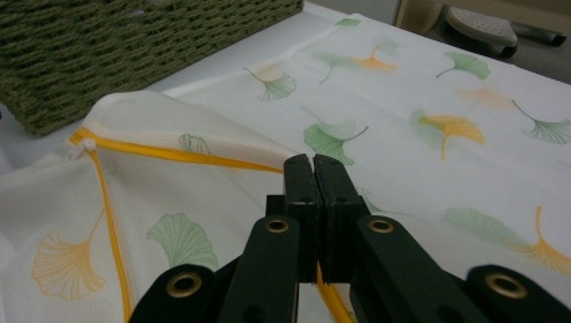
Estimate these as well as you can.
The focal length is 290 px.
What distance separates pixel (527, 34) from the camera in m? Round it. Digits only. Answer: 1.65
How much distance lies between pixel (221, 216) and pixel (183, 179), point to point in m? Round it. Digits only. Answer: 0.05
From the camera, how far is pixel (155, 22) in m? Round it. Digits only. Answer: 0.29
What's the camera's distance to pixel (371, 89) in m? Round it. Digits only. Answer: 0.30
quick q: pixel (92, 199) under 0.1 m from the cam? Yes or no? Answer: No
